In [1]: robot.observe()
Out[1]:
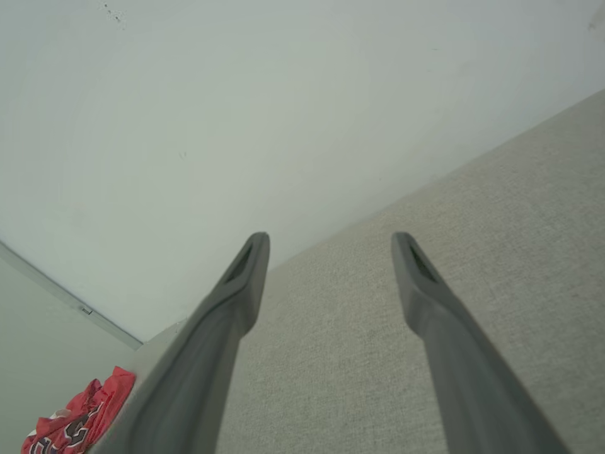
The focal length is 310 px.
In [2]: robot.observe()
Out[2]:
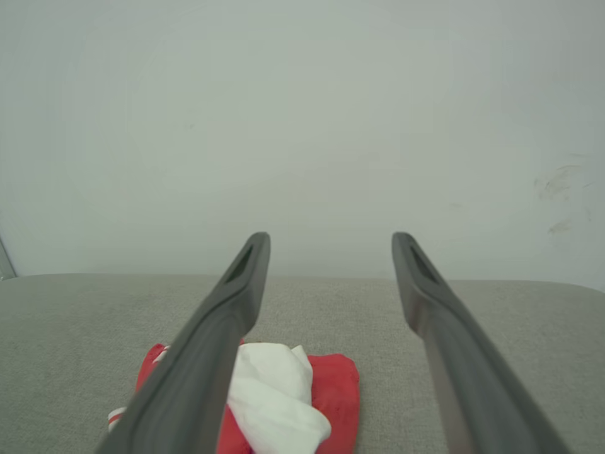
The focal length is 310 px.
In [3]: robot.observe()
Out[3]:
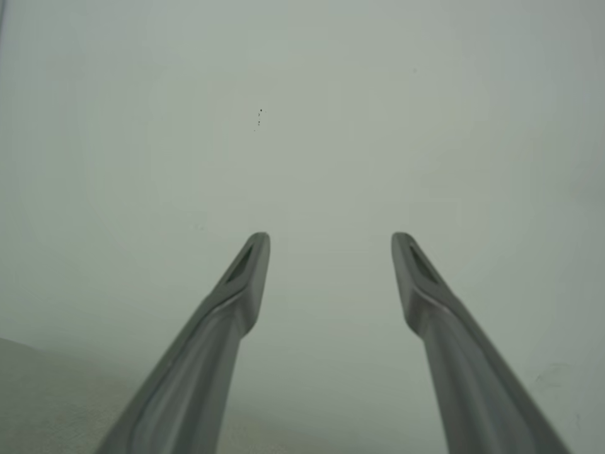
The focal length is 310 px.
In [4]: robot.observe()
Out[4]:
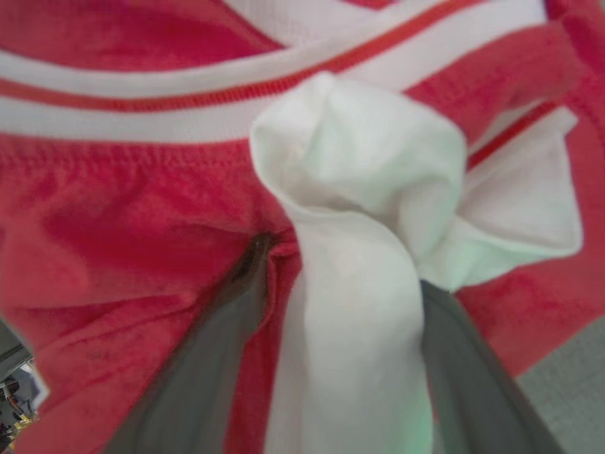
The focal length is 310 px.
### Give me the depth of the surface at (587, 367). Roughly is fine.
4 inches

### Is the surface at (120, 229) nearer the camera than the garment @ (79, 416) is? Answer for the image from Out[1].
Nope

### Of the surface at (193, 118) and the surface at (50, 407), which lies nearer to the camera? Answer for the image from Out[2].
The surface at (50, 407)

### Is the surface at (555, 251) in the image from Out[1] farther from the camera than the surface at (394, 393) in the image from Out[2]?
Nope

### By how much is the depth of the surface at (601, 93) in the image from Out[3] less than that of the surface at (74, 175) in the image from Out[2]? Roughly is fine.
11 inches

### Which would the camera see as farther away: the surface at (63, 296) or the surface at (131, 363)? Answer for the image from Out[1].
The surface at (63, 296)

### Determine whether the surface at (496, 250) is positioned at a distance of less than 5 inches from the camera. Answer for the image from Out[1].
Nope

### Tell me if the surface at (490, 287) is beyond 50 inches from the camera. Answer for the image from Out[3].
Nope

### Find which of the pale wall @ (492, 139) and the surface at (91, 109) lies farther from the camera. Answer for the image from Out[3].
The surface at (91, 109)

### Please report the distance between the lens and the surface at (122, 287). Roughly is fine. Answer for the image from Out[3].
29 inches

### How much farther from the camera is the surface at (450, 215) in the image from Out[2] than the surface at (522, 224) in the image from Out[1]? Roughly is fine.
14 inches

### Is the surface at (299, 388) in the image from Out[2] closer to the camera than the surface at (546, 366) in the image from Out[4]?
Nope

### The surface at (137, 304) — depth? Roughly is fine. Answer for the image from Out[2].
18 inches

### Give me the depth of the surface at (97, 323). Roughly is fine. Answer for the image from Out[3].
30 inches

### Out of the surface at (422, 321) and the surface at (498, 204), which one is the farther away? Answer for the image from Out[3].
The surface at (498, 204)

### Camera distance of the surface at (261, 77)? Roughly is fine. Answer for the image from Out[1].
23 inches

